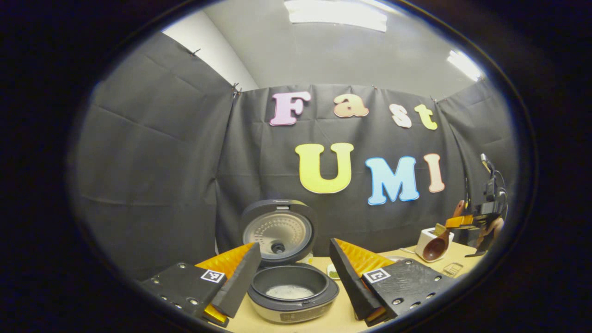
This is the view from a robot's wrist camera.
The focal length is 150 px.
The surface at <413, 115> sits 0.809 meters from the camera.
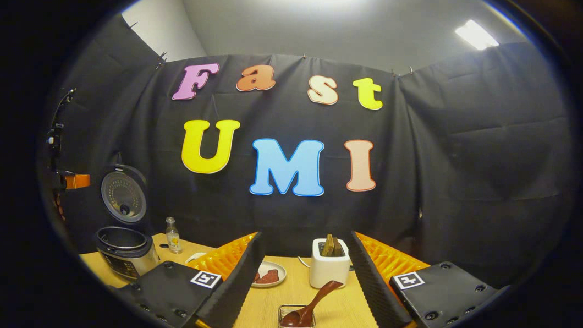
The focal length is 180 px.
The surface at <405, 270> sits 0.071 meters from the camera.
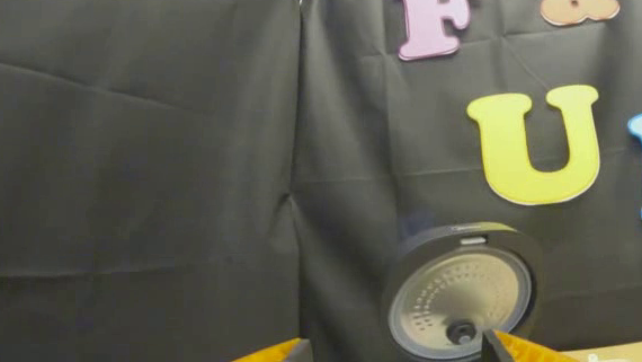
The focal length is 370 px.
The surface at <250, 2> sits 1.072 meters from the camera.
